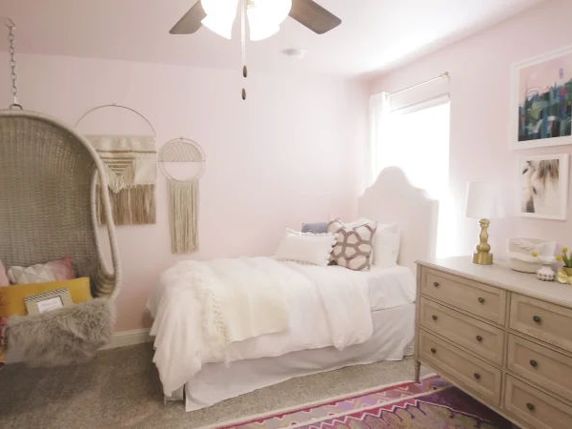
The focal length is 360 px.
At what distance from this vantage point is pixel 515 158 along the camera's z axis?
93.9 inches

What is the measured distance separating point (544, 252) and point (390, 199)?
1.31 meters

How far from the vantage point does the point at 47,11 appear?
6.95ft

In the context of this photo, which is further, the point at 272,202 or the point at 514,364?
the point at 272,202

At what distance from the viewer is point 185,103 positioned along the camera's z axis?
127 inches

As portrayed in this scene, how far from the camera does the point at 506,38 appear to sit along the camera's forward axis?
2.40m

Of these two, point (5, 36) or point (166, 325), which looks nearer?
point (166, 325)

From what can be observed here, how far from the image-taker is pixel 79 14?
2166mm

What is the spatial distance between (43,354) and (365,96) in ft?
11.7

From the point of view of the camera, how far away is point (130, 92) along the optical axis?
3.06m

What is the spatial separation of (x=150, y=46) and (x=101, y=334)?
2114 mm

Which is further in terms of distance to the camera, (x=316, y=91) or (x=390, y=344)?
(x=316, y=91)

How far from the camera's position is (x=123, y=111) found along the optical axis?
3.05 metres

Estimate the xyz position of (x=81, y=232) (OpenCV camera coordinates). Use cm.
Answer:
(-143, 12, 245)

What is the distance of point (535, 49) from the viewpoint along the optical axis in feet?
7.34

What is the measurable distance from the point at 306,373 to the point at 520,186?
190 cm

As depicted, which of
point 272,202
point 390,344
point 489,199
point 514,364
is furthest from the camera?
point 272,202

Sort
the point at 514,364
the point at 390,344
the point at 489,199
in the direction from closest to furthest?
1. the point at 514,364
2. the point at 489,199
3. the point at 390,344

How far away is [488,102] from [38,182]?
3.14 m

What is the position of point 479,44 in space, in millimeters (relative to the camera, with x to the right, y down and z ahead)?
(1383, -1222, 2588)

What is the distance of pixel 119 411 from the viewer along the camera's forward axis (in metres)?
2.14

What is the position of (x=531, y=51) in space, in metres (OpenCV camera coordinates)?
(1.53, -1.02, 2.26)

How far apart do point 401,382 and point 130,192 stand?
103 inches
